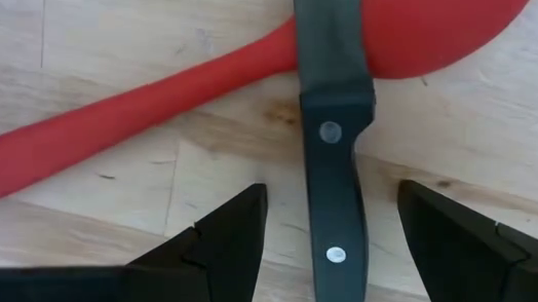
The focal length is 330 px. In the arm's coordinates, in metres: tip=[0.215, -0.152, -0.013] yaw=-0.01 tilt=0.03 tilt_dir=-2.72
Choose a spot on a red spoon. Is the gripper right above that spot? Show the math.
Red spoon: pixel (274, 39)
Going straight down, the gripper lands at: (329, 192)
Offset right in the image ~ -0.015 m
Offset up in the image ~ 0.050 m
Image right, in the arm's axes = (cos(yaw), sin(yaw)) = (cos(-0.01), sin(-0.01)) = (1.000, -0.010)
Image up, in the arm's axes = (-sin(yaw), cos(yaw)) = (0.010, 1.000)
Move = offset right * image right + offset up * image up = -0.015 * (1.000, -0.010) + 0.050 * (0.010, 1.000) = (-0.014, 0.050) m
New position = tip + move = (0.215, -0.152) + (-0.014, 0.050) = (0.201, -0.102) m
Distance to move = sqrt((-0.014)**2 + 0.050**2) = 0.052 m
Lined up (within 0.02 m)? 0.052 >= 0.02, so no
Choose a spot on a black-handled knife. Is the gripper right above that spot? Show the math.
Black-handled knife: pixel (329, 122)
Going straight down, the gripper lands at: (329, 192)
Offset right in the image ~ -0.001 m
Offset up in the image ~ 0.030 m
Image right, in the arm's axes = (cos(yaw), sin(yaw)) = (cos(-0.01), sin(-0.01)) = (1.000, -0.010)
Image up, in the arm's axes = (-sin(yaw), cos(yaw)) = (0.010, 1.000)
Move = offset right * image right + offset up * image up = -0.001 * (1.000, -0.010) + 0.030 * (0.010, 1.000) = (-0.001, 0.030) m
New position = tip + move = (0.215, -0.152) + (-0.001, 0.030) = (0.214, -0.122) m
Distance to move = sqrt((-0.001)**2 + 0.030**2) = 0.030 m
Lined up (within 0.02 m)? 0.030 >= 0.02, so no
